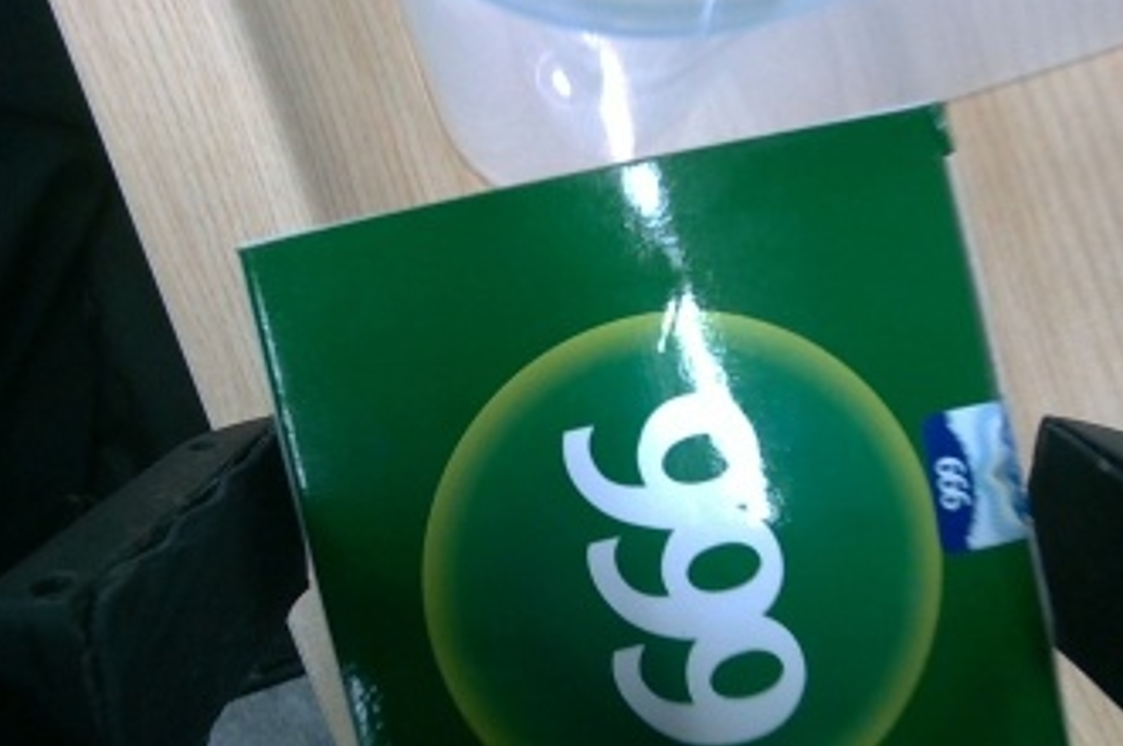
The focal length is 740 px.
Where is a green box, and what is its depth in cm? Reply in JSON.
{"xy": [653, 456], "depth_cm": 8.2}
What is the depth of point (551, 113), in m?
0.150
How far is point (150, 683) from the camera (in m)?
0.063
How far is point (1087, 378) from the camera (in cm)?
15.8
